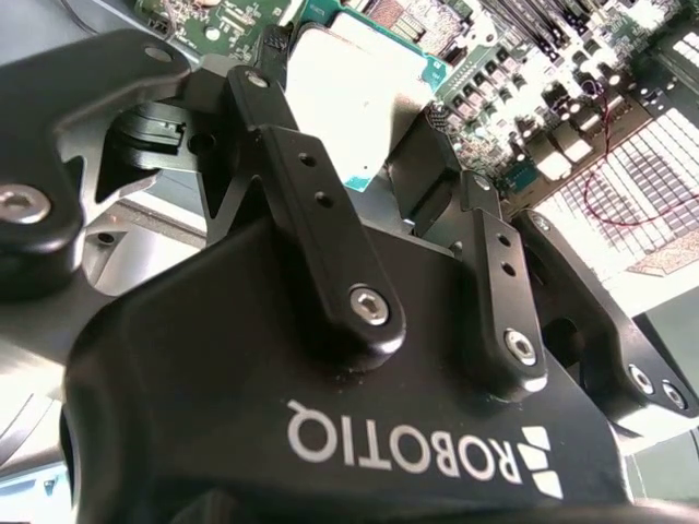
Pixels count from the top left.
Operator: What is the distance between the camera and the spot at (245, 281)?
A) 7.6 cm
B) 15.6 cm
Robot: A
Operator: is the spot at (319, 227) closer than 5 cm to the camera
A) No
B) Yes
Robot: A
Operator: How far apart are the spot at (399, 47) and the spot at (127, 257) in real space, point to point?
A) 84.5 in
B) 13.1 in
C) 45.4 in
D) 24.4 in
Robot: B
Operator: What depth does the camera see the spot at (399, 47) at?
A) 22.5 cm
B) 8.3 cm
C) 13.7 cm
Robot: C
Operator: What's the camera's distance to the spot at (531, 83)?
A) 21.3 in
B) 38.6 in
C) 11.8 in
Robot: C
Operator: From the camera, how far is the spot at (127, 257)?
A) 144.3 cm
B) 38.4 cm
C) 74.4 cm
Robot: B
